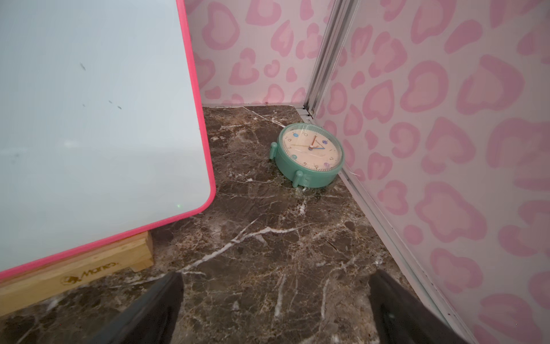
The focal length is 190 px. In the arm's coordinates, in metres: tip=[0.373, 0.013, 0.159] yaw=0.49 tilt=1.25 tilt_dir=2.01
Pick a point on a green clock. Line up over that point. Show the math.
Green clock: pixel (306, 152)
Spot straight below the gripper: (251, 331)
Offset right in the picture: about 0.075 m
Offset up in the picture: about 0.233 m
Picture right, in the arm's axes = (cos(yaw), sin(yaw)) = (cos(0.49), sin(0.49)) = (0.882, 0.471)
Picture up, in the arm's axes = (-sin(yaw), cos(yaw)) = (-0.471, 0.882)
Move = offset right * picture right + offset up * picture up = 0.075 * (0.882, 0.471) + 0.233 * (-0.471, 0.882) = (-0.044, 0.241) m
Goal = tip + move = (0.373, 0.013) + (-0.044, 0.241) = (0.329, 0.254) m
Length of the move = sqrt((-0.044)^2 + 0.241^2) = 0.245 m
Lined up before moving (within 0.02 m)? 0.245 >= 0.02, so no
